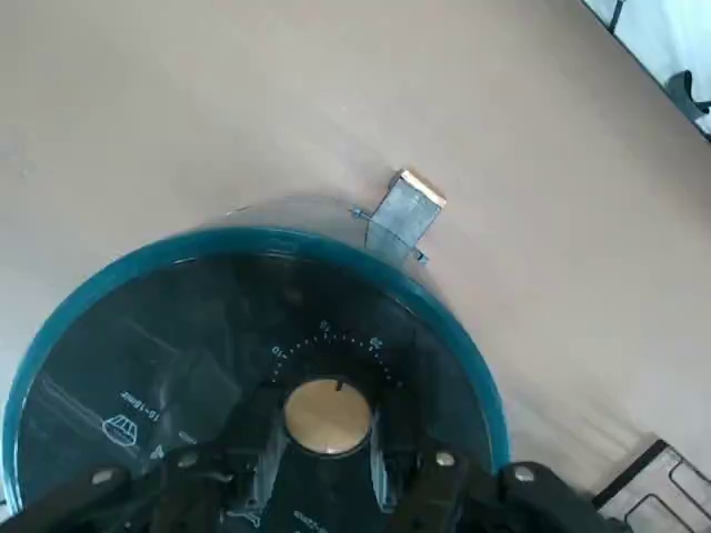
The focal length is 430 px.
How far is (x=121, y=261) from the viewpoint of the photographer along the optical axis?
6.34 inches

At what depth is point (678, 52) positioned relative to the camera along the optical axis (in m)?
0.398

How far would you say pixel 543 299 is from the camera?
0.434 meters

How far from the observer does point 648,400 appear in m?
0.452

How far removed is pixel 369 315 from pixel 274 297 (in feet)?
0.118

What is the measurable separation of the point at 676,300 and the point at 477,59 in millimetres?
314

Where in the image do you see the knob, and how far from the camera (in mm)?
(328, 416), 147 mm

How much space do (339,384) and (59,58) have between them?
17.28 inches

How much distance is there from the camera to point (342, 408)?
0.479ft

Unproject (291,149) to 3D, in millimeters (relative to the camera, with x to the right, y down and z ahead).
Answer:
(-64, -116, 410)

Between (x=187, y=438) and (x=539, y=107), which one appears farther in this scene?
(x=539, y=107)

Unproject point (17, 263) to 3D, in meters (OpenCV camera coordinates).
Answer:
(-0.343, -0.007, 0.427)

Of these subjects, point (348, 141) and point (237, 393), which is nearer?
point (237, 393)

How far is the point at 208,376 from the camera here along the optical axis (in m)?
0.166

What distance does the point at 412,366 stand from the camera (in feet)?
0.544

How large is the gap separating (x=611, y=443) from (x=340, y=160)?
0.415 meters

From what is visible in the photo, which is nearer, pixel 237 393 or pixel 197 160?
pixel 237 393

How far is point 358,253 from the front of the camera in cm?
16.1
